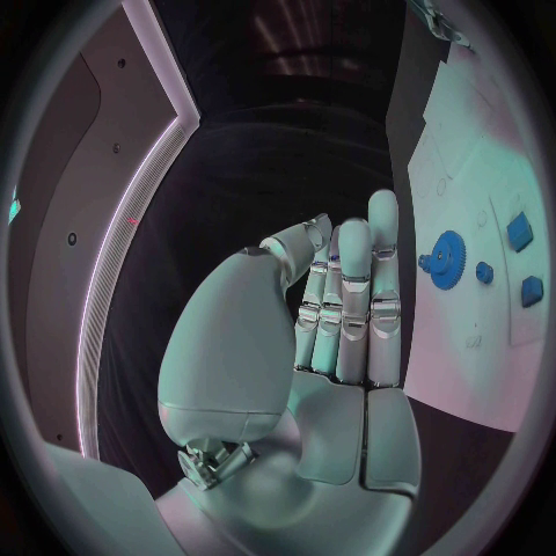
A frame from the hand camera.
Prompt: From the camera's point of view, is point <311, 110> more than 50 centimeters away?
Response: Yes.

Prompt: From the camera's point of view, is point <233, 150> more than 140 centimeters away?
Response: No.

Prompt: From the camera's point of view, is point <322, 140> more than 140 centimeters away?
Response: No.

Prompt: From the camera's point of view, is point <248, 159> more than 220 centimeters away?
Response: No.

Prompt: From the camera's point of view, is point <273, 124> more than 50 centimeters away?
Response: Yes.

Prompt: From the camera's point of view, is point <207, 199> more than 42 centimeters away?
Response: Yes.

